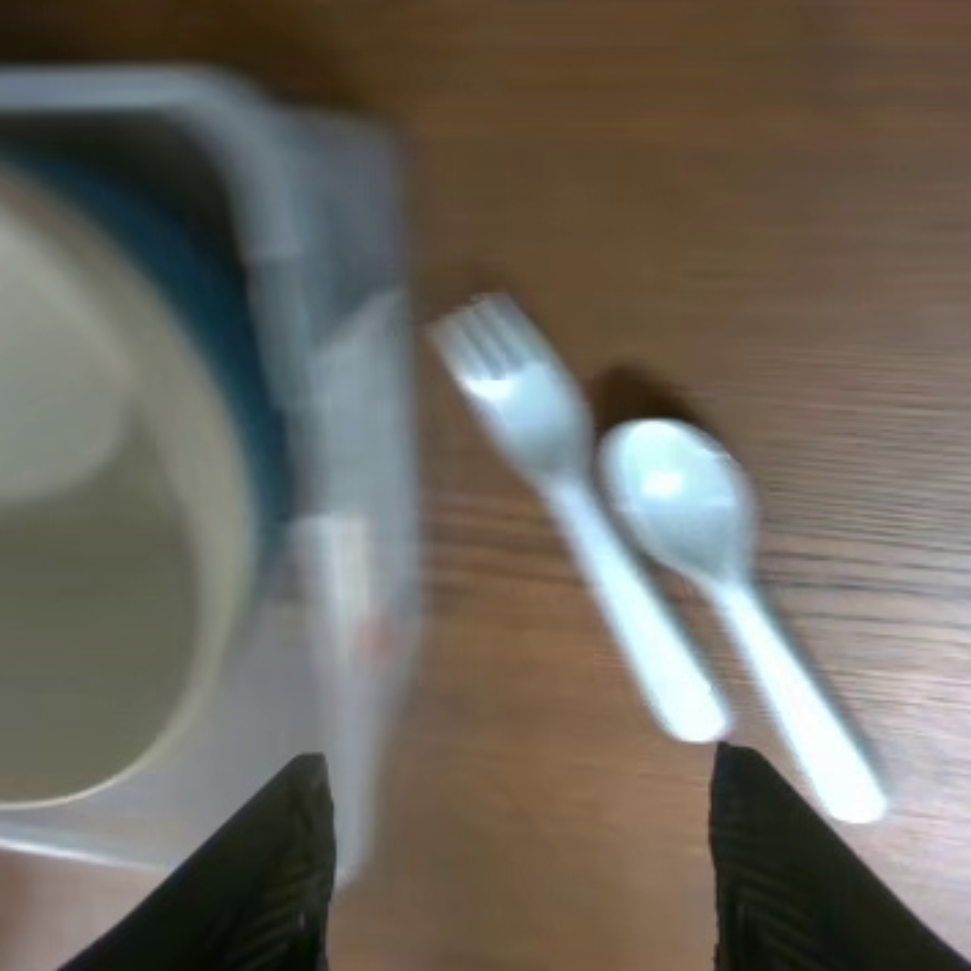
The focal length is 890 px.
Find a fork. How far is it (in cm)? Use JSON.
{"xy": [515, 381], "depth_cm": 25.3}
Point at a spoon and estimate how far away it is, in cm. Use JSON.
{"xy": [674, 477], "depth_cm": 25.0}
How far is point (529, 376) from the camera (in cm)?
25.2
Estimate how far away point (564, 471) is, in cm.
25.8
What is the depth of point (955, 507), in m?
0.247
